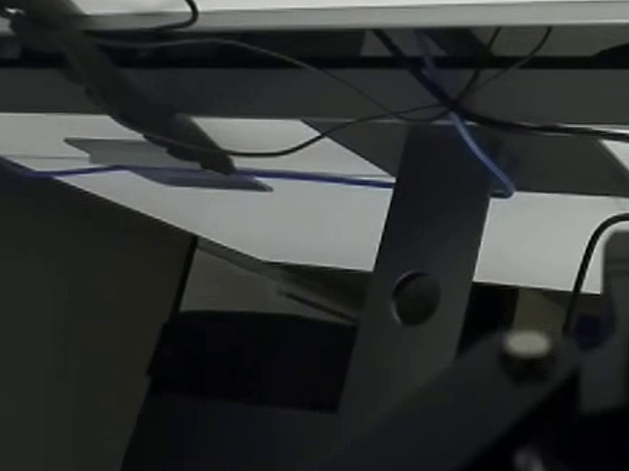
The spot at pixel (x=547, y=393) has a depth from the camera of 0.4ft.
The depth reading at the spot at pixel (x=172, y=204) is 4.6ft.
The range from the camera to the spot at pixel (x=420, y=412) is 0.4ft.
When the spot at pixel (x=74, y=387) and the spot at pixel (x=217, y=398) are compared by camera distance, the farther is the spot at pixel (x=74, y=387).
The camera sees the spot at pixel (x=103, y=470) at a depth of 5.6ft.
